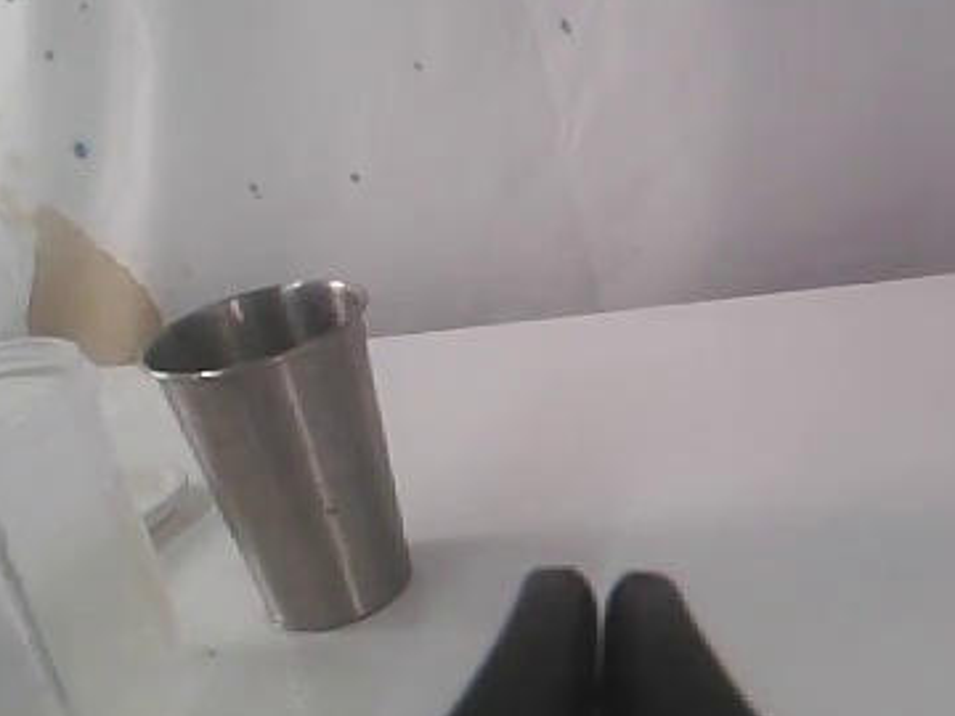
Viewed from the camera, which direction does the tall tapered stainless steel tumbler move if it trades places with the measuring cup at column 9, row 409: right or left?
=> left
Someone facing the camera is told to glance toward the measuring cup. With 12 o'clock straight ahead, should they glance nearer 9 o'clock or 3 o'clock?
=> 3 o'clock
To move the tall tapered stainless steel tumbler farther from the frame's centre, would a right or left pan of the camera help?
=> right
